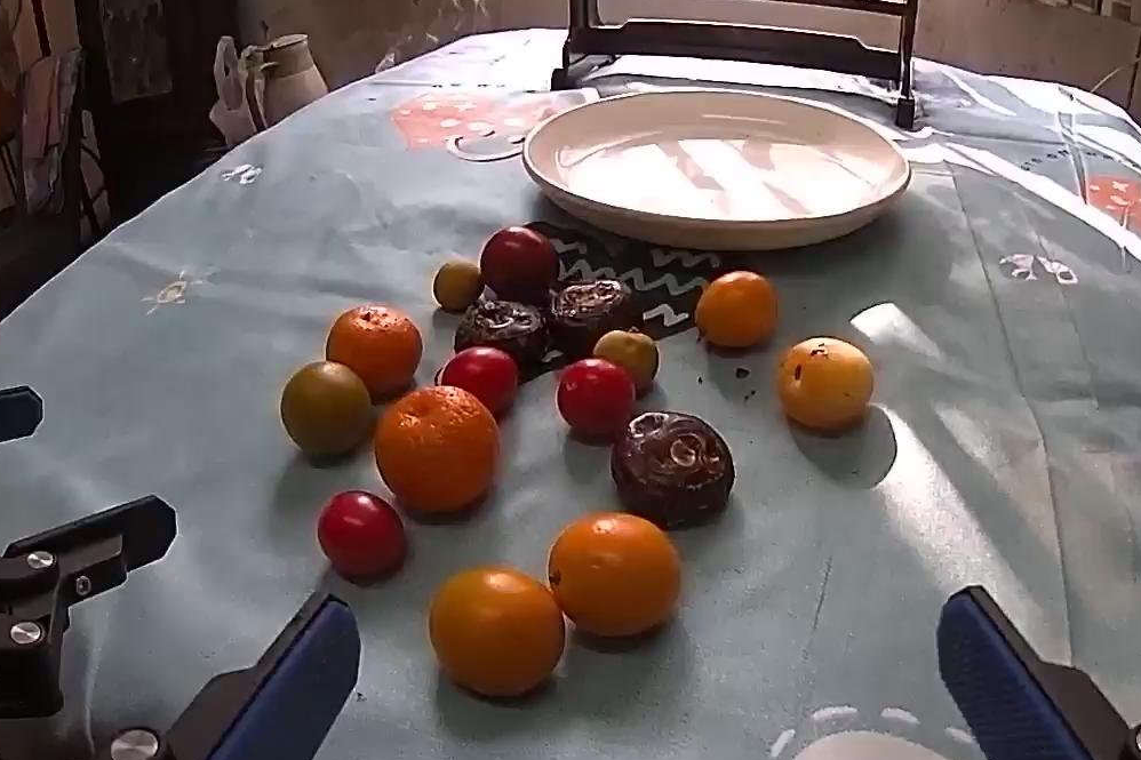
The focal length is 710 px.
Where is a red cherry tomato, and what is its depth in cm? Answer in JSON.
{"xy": [485, 369], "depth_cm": 28.1}
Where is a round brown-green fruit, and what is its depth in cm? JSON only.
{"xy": [326, 406], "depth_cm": 25.7}
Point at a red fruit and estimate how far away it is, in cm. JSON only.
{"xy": [358, 529], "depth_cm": 21.7}
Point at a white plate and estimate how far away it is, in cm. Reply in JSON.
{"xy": [681, 168], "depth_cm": 47.7}
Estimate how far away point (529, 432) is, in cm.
28.1
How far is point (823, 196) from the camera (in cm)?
44.3
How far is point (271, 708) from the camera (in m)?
0.077
